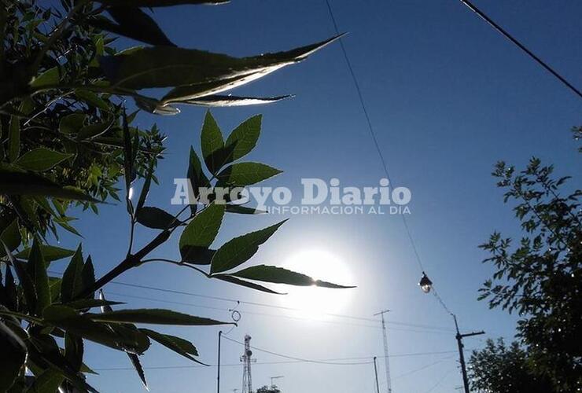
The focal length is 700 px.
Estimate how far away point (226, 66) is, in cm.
23.4
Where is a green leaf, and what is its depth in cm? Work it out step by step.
Location: (193, 67)
Edge pixels: (106, 72), (337, 37)
Size in pixels = sqrt((337 - 106)^2 + (72 - 37)^2) = 234 px
Actual size: about 8.0 cm
Depth = focal length * actual size / size in pixels = 700 * 8.0 / 234 = 23.9 cm
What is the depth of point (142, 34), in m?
0.263
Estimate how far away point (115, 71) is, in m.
0.240
